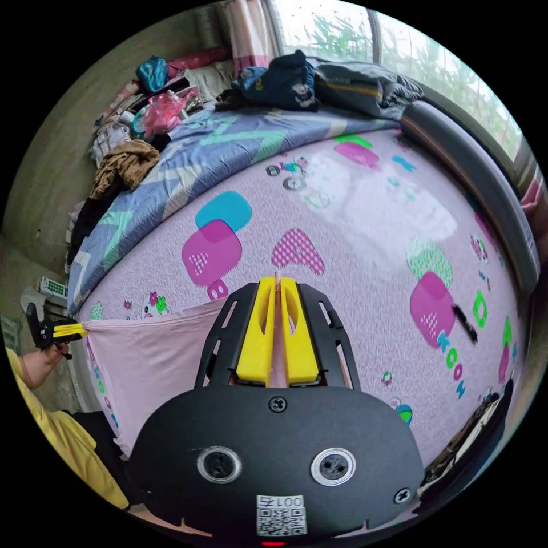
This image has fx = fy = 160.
The range from the camera to the spot at pixel [153, 395] is 21.5 cm.
